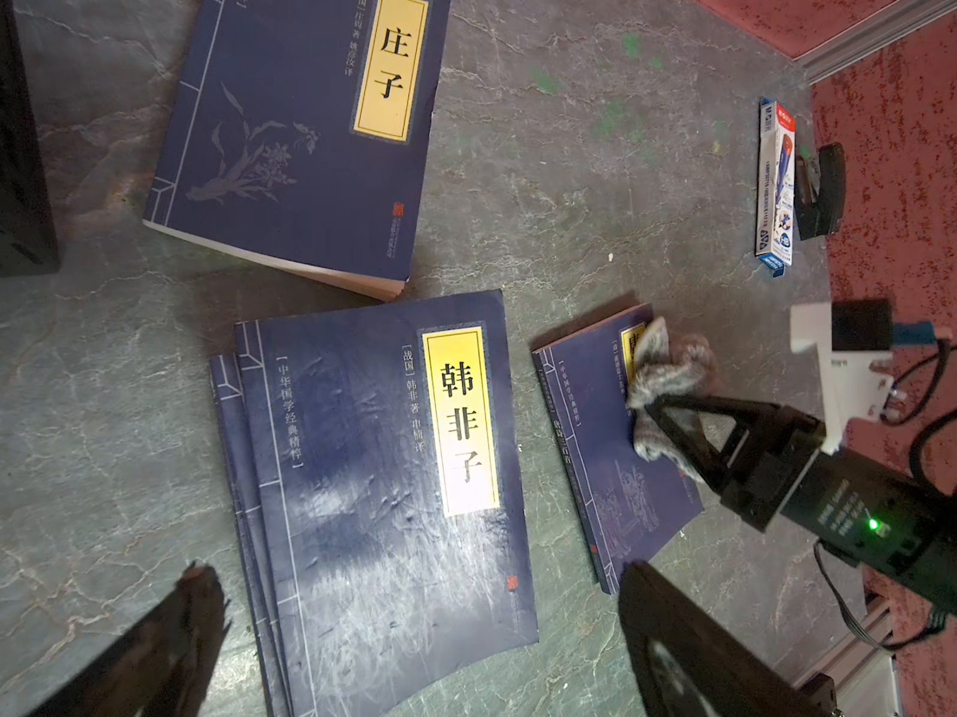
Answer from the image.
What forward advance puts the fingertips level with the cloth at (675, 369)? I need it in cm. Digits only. 21.4
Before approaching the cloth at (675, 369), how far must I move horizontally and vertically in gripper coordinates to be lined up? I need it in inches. right: 7.8, down: 2.5
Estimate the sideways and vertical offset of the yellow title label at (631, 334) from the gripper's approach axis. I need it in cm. right: 18.0, down: 5.3
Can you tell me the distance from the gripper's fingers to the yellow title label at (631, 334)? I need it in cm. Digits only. 31.6
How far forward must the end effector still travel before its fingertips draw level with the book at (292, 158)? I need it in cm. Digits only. 18.0
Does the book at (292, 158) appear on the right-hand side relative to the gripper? no
